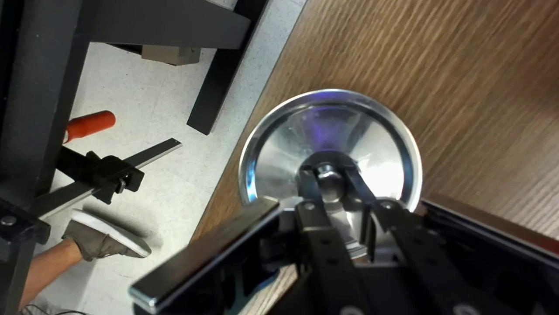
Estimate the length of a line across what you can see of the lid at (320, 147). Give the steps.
Actual span ≈ 9.6 cm
Edge pixels: (245, 144), (418, 152)
Span in the image = sqrt((418 - 245)^2 + (152 - 144)^2) = 173 px
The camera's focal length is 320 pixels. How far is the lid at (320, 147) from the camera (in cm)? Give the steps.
Depth = focal length * actual span / span in the image = 320 * 9.6 / 173 = 17.8 cm
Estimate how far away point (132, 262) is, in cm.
121.6
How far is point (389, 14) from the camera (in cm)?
16.7
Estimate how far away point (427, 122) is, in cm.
18.1
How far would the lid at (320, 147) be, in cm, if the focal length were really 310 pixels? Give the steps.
Depth = focal length * actual span / span in the image = 310 * 9.6 / 173 = 17.2 cm
